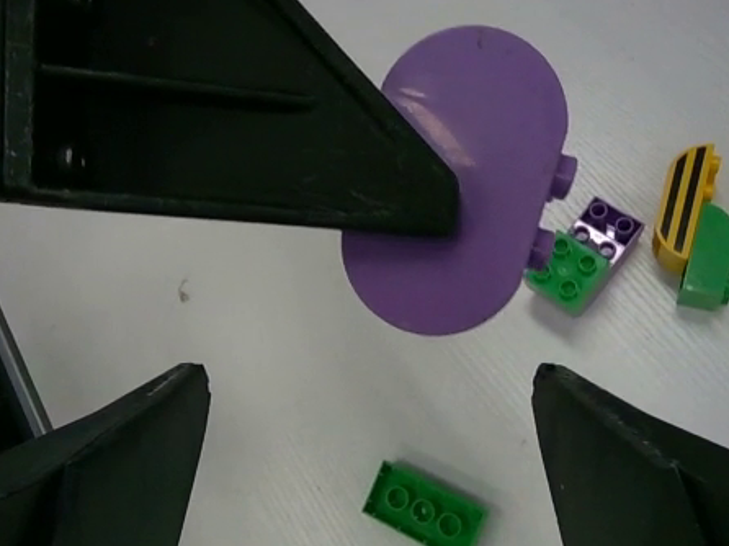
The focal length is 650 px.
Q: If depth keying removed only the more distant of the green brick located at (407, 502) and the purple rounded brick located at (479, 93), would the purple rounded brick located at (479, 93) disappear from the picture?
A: no
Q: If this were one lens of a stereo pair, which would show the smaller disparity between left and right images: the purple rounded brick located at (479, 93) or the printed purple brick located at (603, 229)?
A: the printed purple brick
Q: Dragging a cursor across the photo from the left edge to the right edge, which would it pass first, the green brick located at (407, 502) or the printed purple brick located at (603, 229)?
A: the green brick
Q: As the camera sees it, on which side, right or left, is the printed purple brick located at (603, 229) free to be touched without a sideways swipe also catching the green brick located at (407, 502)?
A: right
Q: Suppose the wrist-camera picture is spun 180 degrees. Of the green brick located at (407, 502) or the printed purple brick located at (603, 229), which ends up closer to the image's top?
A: the green brick
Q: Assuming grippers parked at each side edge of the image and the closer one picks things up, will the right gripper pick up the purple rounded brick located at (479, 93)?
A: yes
